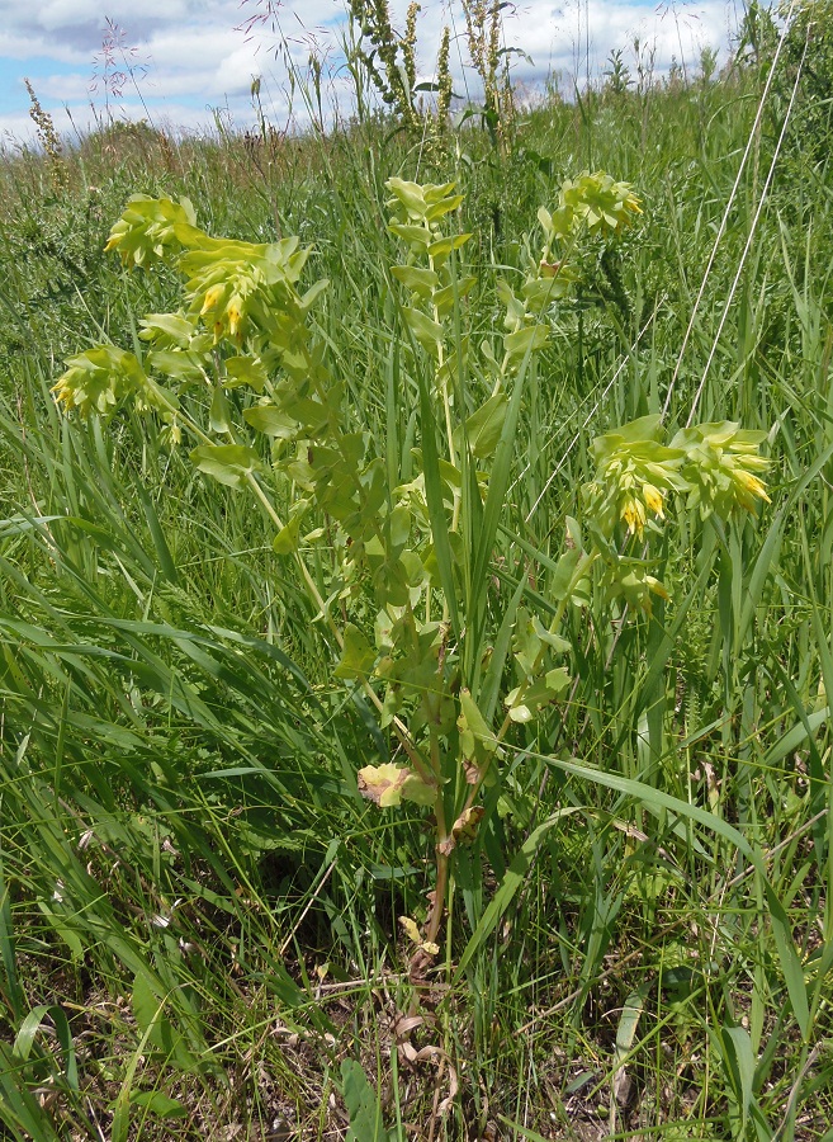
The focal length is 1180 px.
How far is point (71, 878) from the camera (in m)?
0.68
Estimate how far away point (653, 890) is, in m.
0.69
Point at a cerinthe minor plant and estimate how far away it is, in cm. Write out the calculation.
Position in the image: (435, 515)
Endpoints: (188, 204), (555, 706)
Span in pixels = √((555 - 188)² + (706 - 204)²) = 622 px
True span ≈ 34.0 cm
Distance = focal length × true span / span in pixels = 1180 × 34.0 / 622 = 64.5 cm
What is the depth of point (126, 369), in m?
0.66
